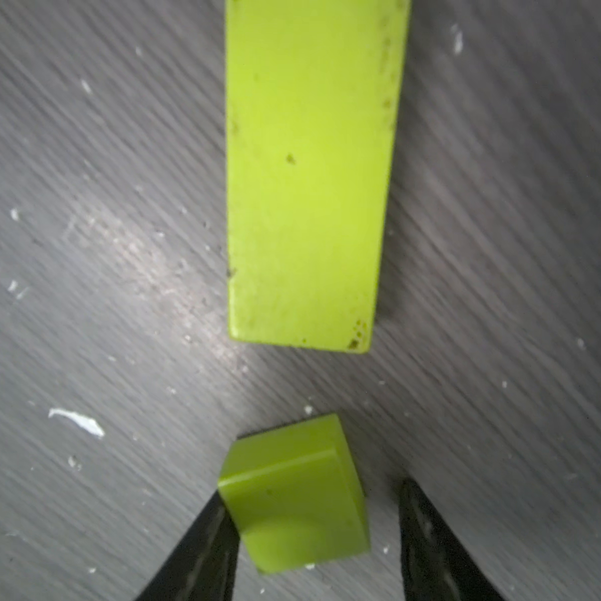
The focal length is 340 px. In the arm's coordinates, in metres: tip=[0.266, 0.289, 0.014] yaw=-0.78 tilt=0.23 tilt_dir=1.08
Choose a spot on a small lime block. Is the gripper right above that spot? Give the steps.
Small lime block: at (295, 499)
Going straight down, the gripper lands at: (329, 494)
Gap right in the picture ≈ -0.006 m
Gap up in the picture ≈ 0.011 m
Picture right, in the arm's axes = (cos(yaw), sin(yaw)) = (cos(-0.78), sin(-0.78)) = (0.711, -0.703)
Picture up, in the arm's axes = (-sin(yaw), cos(yaw)) = (0.703, 0.711)
Move = gap right × picture right + gap up × picture up = -0.006 × (0.711, -0.703) + 0.011 × (0.703, 0.711) = (0.003, 0.012) m
New position = tip + move = (0.266, 0.289) + (0.003, 0.012) = (0.269, 0.301) m
Length of the move = √(0.003² + 0.012²) = 0.012 m
Lined up (within 0.02 m)? 0.012 < 0.02, so yes
